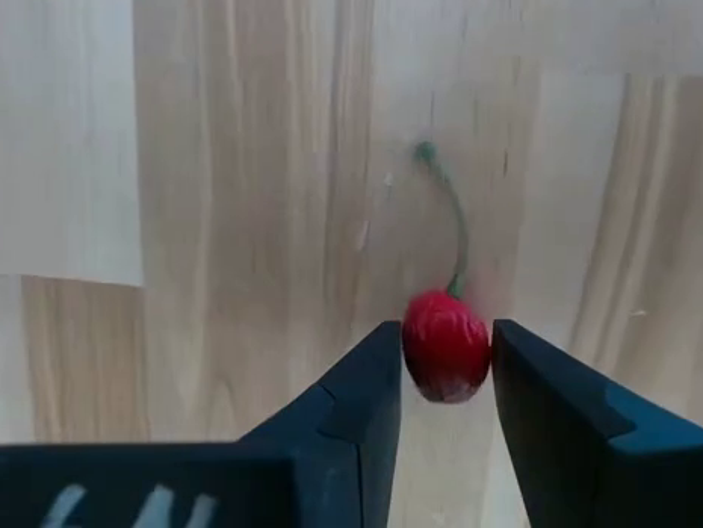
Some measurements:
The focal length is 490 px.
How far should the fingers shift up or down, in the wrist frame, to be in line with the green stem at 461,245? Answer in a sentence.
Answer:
The up/down move of the end effector in its own frame that lines it up with the green stem at 461,245 is 1.7 centimeters up.
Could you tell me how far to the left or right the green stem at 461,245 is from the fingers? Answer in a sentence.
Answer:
Relative to the jaws, the side-to-side position of the green stem at 461,245 is 0.4 centimeters right.
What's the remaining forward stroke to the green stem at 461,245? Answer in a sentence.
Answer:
The fingertips would come level with the green stem at 461,245 after a forward move of 1.5 centimeters.
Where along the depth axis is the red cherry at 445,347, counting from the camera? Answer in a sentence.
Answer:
The estimated depth of the red cherry at 445,347 from the camera is 10.2 centimeters.
